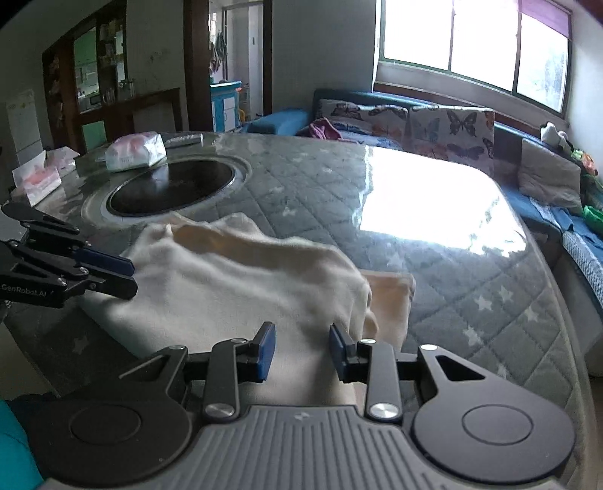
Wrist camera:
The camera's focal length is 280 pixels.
<question>What distance separates point (329, 249) from the camera, in cm? Tell me briefly.</question>
<answer>Point (329, 249) has a depth from the camera of 23.8 centimetres.</answer>
<question>Which one is farther, camera-wise: point (498, 282) or point (103, 215)? Tell me briefly.</question>
<answer>Ranking point (498, 282) and point (103, 215) by depth, the farther comes out as point (103, 215).</answer>
<question>How much more distant from the viewpoint is point (337, 58) than point (130, 264), in cm? Tell me briefly.</question>
<answer>Point (337, 58) is more remote from the camera than point (130, 264) by 145.1 centimetres.</answer>
<question>what is distance of point (121, 220) to the camera
[cm] Tell me briefly.</question>
<answer>From the lens, point (121, 220) is about 35.2 centimetres away.</answer>
<question>Guess how far point (208, 88) is from the lens. [cm] Tell me briefly.</question>
<answer>Point (208, 88) appears at a camera distance of 222.6 centimetres.</answer>
